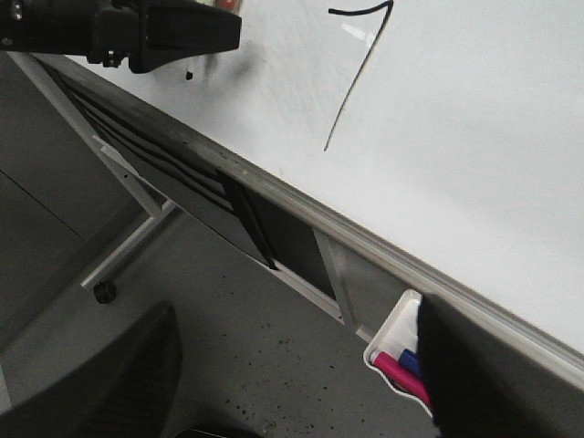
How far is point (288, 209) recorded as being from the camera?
336 millimetres

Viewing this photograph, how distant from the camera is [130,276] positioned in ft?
4.455

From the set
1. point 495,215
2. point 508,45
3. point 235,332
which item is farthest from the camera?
point 235,332

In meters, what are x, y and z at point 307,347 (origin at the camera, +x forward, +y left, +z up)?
(1.124, -0.029, -0.346)

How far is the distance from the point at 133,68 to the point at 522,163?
23.5 centimetres

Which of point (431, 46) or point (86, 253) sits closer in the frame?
point (431, 46)

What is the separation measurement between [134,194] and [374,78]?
1112 millimetres

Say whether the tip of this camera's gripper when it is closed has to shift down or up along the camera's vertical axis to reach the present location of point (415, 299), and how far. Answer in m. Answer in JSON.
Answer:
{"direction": "down", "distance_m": 0.056}

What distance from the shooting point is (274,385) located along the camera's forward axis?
42.94 inches

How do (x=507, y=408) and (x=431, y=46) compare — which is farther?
(x=431, y=46)

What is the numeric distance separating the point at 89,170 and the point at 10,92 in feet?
0.946

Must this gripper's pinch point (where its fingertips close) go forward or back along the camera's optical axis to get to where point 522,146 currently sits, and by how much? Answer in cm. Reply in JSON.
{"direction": "forward", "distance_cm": 11.6}

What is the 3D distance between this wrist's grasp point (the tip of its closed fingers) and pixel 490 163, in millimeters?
175

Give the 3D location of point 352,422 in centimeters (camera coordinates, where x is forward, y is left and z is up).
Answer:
(100.8, -12.8, -47.8)

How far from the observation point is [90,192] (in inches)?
48.02

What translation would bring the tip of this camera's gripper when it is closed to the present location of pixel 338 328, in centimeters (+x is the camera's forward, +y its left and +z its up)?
(101.5, -10.9, -26.8)

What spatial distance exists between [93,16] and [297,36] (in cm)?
12.6

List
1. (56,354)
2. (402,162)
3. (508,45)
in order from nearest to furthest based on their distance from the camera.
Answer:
1. (508,45)
2. (402,162)
3. (56,354)

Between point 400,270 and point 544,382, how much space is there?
219mm

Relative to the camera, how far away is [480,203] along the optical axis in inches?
9.94

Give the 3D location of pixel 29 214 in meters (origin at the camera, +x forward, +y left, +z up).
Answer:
(1.143, 0.674, -0.014)

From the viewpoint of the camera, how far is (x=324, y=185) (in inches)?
12.51

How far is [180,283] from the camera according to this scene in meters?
1.310

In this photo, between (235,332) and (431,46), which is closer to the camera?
(431,46)

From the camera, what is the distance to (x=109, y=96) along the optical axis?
1.488ft

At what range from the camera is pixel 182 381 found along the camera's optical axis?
1149 millimetres

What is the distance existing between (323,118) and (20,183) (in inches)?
40.19
